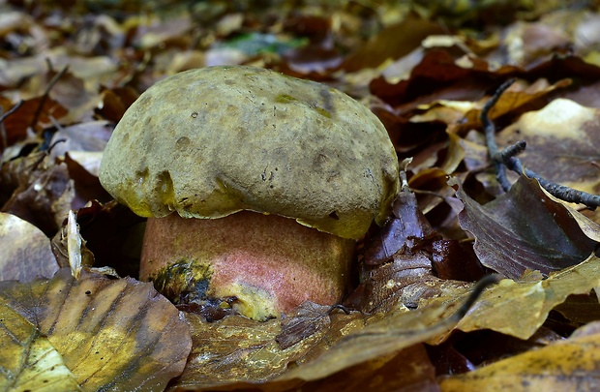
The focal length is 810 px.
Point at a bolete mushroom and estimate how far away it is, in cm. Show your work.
Location: (251, 185)
Opposite edges: (103, 165), (387, 208)
Size in the image = √((387 - 103)² + (208 - 165)²) = 287 px
Physical size ≈ 10.1 cm
Depth = focal length · physical size / size in the image = 810 · 10.1 / 287 = 28.5 cm
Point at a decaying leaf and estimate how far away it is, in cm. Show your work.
Location: (525, 231)
Opposite edges: (459, 215), (594, 249)
Size in the image = √((594 - 459)² + (249 - 215)²) = 139 px
Physical size ≈ 5.2 cm
Depth = focal length · physical size / size in the image = 810 · 5.2 / 139 = 30.3 cm
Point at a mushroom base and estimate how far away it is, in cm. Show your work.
Location: (245, 263)
Opposite edges: (142, 254), (347, 271)
Size in the image = √((347 - 142)² + (271 - 254)²) = 206 px
Physical size ≈ 7.5 cm
Depth = focal length · physical size / size in the image = 810 · 7.5 / 206 = 29.5 cm
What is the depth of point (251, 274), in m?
0.29
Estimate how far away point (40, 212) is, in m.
0.36
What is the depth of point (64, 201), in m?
0.36
